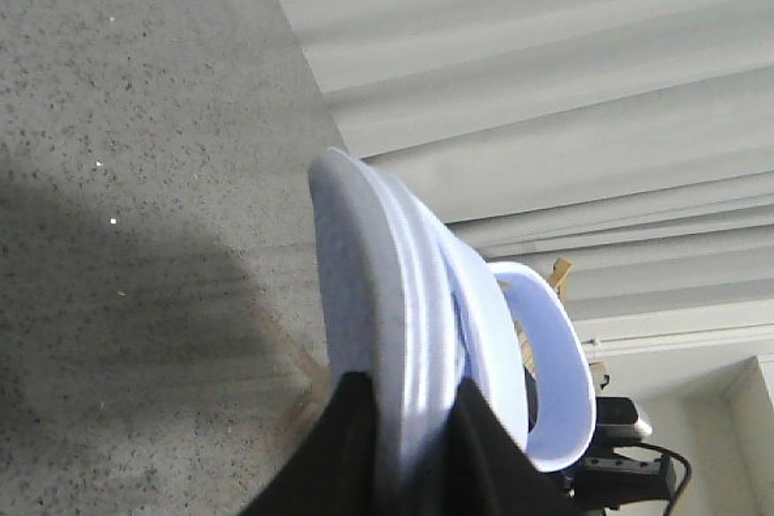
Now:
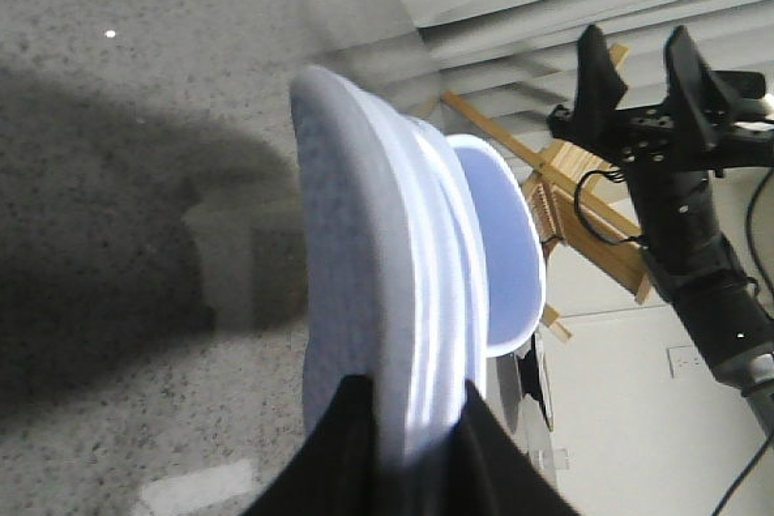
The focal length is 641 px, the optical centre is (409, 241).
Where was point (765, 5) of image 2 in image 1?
[693, 238]
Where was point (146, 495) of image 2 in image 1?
out of view
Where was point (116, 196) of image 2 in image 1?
[87, 346]
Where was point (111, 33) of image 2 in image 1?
[114, 212]
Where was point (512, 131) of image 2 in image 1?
hidden
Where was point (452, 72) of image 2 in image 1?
hidden
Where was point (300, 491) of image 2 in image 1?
on the gripper
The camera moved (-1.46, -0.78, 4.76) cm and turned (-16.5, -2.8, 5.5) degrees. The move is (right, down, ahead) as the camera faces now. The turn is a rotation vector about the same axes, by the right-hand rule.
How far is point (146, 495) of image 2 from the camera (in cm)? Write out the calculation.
In image 1: out of view, so can't triangulate
Depth by eye ≈ 23.5 cm
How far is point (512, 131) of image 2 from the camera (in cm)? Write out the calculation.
In image 1: hidden, so can't triangulate
Depth by eye ≈ 133.7 cm
